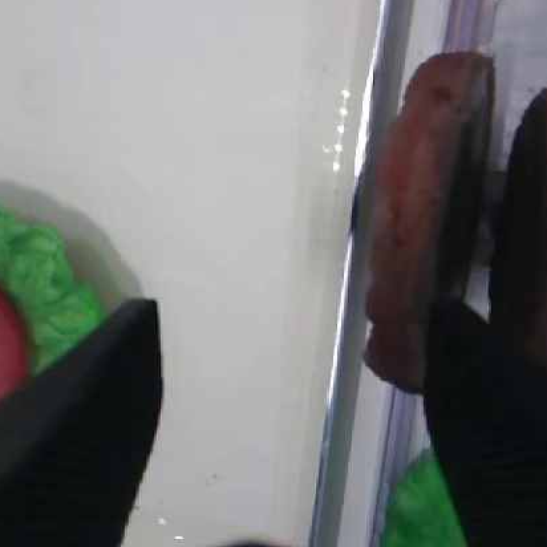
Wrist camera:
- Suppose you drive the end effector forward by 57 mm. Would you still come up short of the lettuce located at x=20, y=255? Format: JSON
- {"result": true}
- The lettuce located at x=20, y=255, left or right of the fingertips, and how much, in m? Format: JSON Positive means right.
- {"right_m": -0.099}
